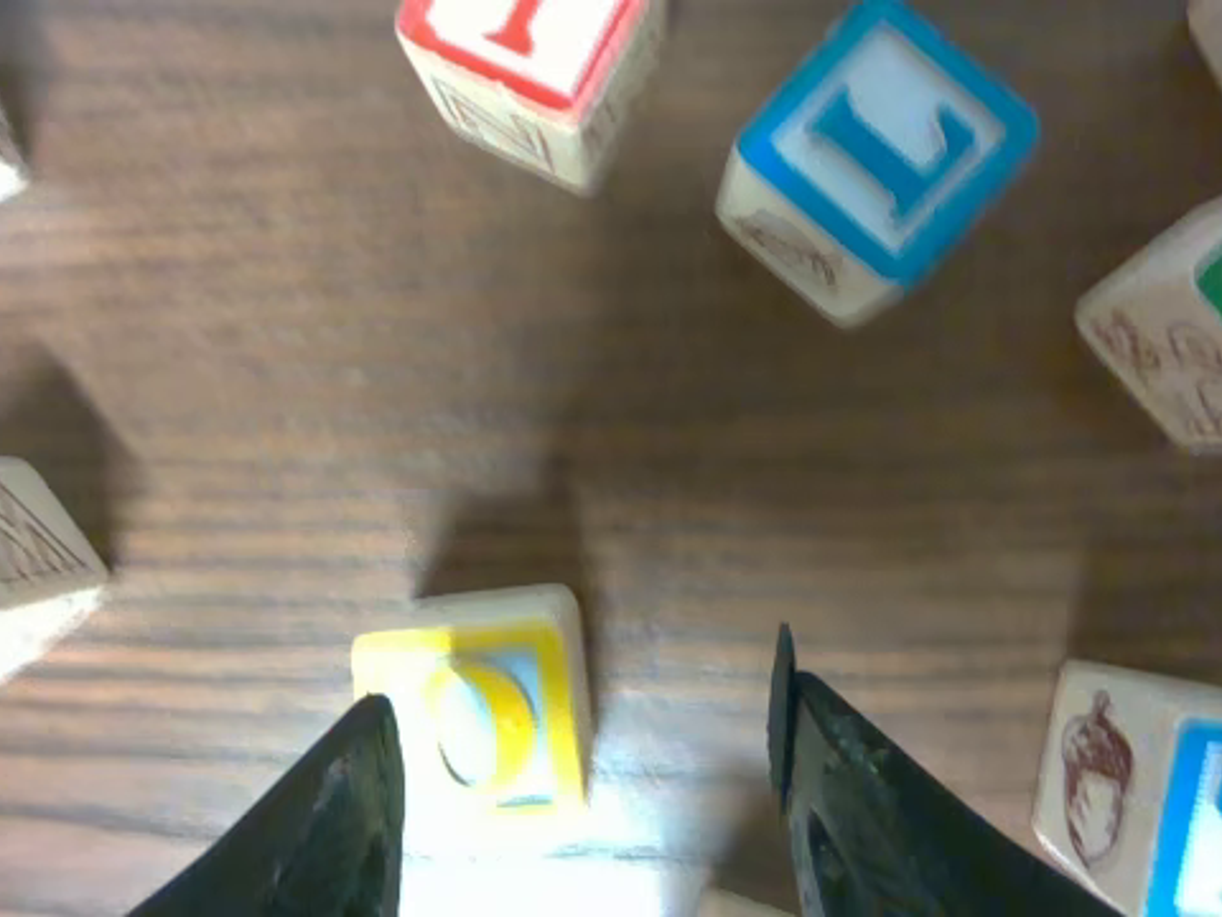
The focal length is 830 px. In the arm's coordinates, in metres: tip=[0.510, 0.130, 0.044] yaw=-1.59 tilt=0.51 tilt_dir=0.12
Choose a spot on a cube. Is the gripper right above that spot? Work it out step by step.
Cube: pixel (535, 67)
Where the gripper would land: (579, 720)
Error right in the image ≈ -0.007 m
Error up in the image ≈ 0.090 m
Image right, in the arm's axes = (cos(yaw), sin(yaw)) = (cos(-1.59), sin(-1.59)) = (-0.019, -1.000)
Image up, in the arm's axes = (-sin(yaw), cos(yaw)) = (1.000, -0.019)
Move = error right · image right + error up · image up = -0.007 · (-0.019, -1.000) + 0.090 · (1.000, -0.019) = (0.090, 0.005) m
New position = tip + move = (0.510, 0.130) + (0.090, 0.005) = (0.600, 0.135) m
Length of the move = √(0.090² + 0.005²) = 0.090 m
Lined up (within 0.02 m)? 0.090 ≥ 0.02, so no
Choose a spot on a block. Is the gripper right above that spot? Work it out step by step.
Block: pixel (887, 143)
Where the gripper would land: (579, 720)
Error right in the image ≈ 0.041 m
Error up in the image ≈ 0.077 m
Image right, in the arm's axes = (cos(yaw), sin(yaw)) = (cos(-1.59), sin(-1.59)) = (-0.019, -1.000)
Image up, in the arm's axes = (-sin(yaw), cos(yaw)) = (1.000, -0.019)
Move = error right · image right + error up · image up = 0.041 · (-0.019, -1.000) + 0.077 · (1.000, -0.019) = (0.076, -0.042) m
New position = tip + move = (0.510, 0.130) + (0.076, -0.042) = (0.586, 0.088) m
Length of the move = √(0.076² + (-0.042)²) = 0.087 m
Lined up (within 0.02 m)? 0.087 ≥ 0.02, so no
